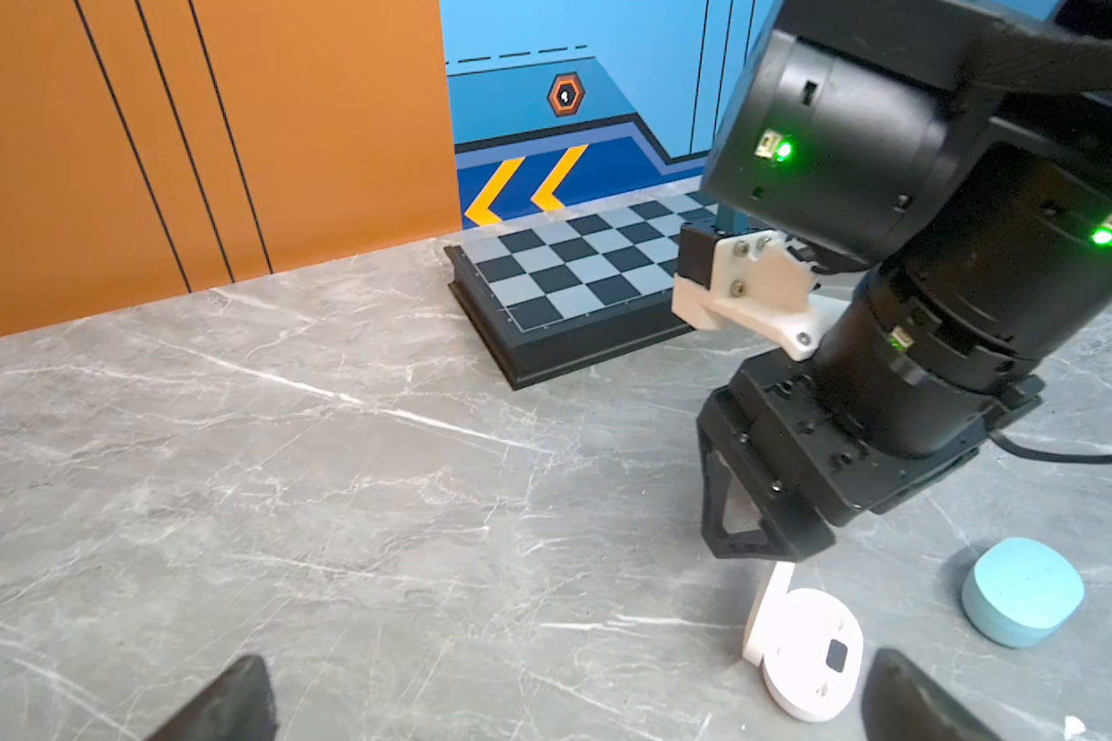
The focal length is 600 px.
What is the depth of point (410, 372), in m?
0.469
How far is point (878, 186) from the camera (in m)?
0.159
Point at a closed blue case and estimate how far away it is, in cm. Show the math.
Location: (1022, 589)
Edge pixels: (982, 633), (1056, 553)
Span in the image = sqrt((1056 - 982)^2 + (633 - 553)^2) = 109 px
True span ≈ 5.9 cm
Distance = focal length * true span / span in the image = 600 * 5.9 / 109 = 32.5 cm
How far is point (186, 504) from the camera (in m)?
0.371
